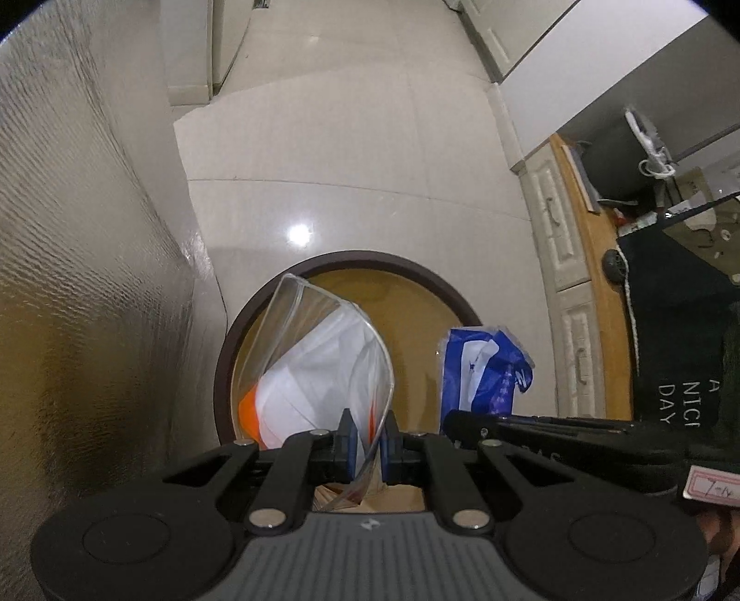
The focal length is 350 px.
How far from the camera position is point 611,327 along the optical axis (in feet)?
2.555

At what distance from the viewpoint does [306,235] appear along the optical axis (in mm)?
817

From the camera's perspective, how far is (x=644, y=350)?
727 mm

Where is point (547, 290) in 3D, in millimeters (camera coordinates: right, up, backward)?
(582, 152, -1011)

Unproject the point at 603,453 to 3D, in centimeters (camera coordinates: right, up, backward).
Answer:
(8.0, -3.9, -9.3)

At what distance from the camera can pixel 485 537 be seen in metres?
0.054

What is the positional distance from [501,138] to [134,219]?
133.7 centimetres

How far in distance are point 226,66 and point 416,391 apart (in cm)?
108.8

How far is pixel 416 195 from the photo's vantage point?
94.0 cm

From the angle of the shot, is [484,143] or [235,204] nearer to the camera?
[235,204]

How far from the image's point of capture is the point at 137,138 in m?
0.180

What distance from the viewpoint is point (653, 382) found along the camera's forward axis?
0.692 meters

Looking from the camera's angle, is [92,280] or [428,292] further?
[428,292]

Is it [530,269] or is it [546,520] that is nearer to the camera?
[546,520]

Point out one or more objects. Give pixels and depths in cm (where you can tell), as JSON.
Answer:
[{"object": "clear plastic bag", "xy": [319, 365]}, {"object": "silvery textured panel", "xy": [83, 278], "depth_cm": 14.4}, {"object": "black cloth", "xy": [671, 324]}]

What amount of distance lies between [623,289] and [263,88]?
4.130 feet

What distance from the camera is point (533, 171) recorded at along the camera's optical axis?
1008 millimetres

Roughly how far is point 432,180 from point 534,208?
15.10 inches
